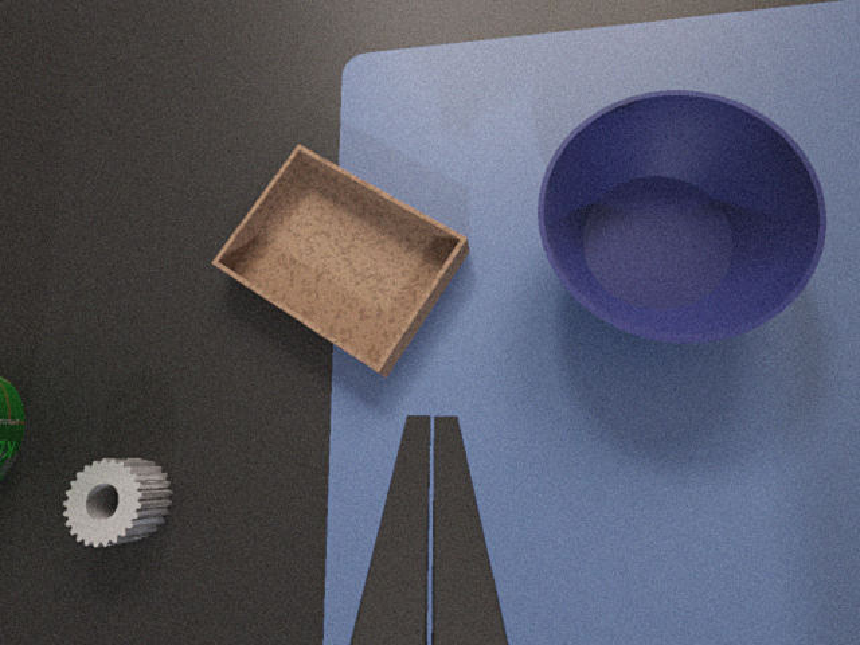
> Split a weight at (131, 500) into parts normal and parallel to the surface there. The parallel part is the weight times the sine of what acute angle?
1 deg
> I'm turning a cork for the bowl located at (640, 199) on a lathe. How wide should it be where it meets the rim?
9.4 centimeters
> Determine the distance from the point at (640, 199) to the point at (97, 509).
25.7 centimeters
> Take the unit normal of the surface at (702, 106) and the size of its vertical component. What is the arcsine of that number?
19 deg
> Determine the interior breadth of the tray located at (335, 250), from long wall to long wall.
6.2 centimeters
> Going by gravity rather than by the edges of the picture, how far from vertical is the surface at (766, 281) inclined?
31 deg
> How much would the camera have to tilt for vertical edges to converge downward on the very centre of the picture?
16 deg
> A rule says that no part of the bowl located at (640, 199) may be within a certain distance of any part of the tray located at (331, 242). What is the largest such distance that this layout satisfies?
3.3 centimeters
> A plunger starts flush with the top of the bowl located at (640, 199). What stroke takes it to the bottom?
3.0 centimeters
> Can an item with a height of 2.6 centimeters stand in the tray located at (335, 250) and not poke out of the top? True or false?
false
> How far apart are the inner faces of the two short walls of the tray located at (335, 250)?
8.7 centimeters
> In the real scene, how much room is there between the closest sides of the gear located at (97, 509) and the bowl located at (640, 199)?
18.0 centimeters
